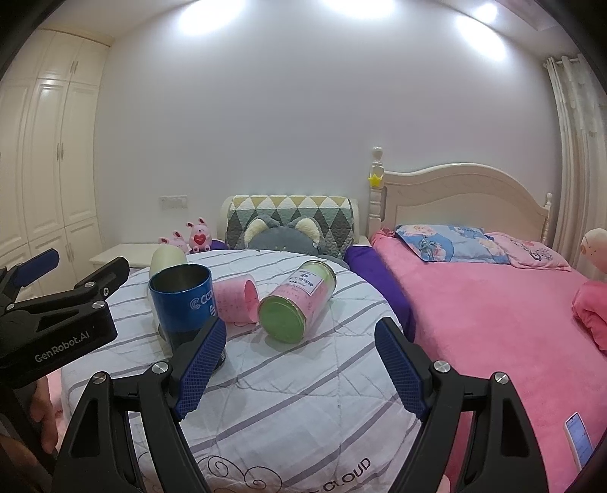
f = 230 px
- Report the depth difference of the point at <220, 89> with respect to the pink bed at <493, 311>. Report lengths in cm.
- 56.3 centimetres
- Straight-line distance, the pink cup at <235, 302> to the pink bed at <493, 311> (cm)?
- 76.6 centimetres
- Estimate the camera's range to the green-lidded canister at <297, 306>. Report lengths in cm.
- 26.2 centimetres
